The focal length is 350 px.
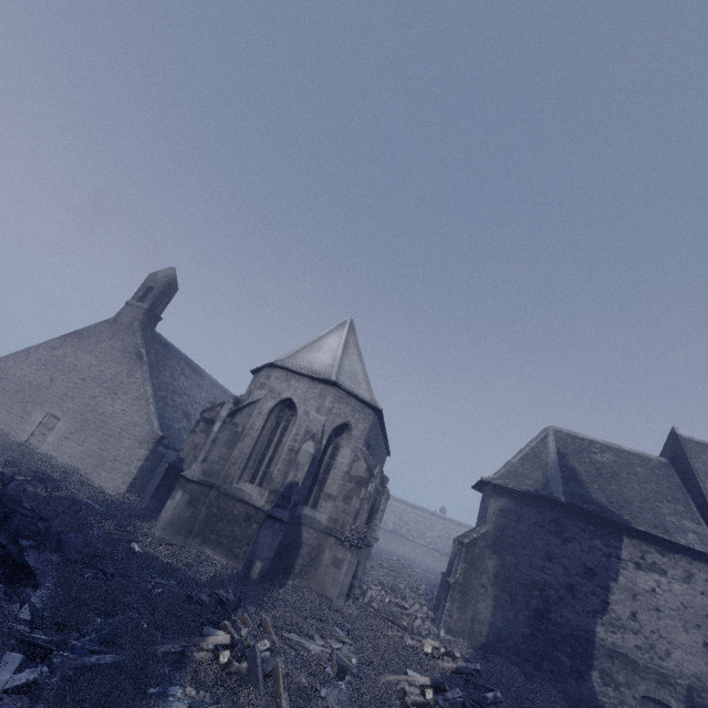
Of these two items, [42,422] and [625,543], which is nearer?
[625,543]

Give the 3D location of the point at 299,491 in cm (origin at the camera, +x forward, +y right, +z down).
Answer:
(1323, -205, 515)

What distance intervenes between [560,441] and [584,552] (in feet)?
19.5

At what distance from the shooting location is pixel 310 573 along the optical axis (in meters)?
13.2

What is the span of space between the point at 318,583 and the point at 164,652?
810cm

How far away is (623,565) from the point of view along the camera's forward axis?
1471 centimetres

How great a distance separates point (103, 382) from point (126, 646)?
59.3ft

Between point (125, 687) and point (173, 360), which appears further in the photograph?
point (173, 360)

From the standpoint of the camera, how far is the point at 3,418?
19.7 metres

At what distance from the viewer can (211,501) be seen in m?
12.8

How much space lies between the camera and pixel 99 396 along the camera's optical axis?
767 inches

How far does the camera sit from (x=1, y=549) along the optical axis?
6633 mm

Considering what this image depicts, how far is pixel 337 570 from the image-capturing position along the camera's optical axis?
1278 cm

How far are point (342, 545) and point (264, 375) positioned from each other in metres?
7.37

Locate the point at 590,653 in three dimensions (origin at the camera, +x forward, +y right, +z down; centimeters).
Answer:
(1363, 910, 1152)

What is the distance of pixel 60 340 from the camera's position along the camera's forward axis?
71.0ft

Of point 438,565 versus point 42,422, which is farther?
point 438,565

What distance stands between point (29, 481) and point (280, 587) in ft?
28.5

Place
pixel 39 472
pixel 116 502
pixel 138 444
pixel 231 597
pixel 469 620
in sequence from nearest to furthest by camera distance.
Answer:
1. pixel 231 597
2. pixel 39 472
3. pixel 116 502
4. pixel 469 620
5. pixel 138 444

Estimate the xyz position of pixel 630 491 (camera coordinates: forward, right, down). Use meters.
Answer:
(16.69, 13.01, 6.49)

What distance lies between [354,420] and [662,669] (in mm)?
14680

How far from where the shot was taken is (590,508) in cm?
1534

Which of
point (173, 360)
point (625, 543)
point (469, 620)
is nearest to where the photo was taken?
point (625, 543)
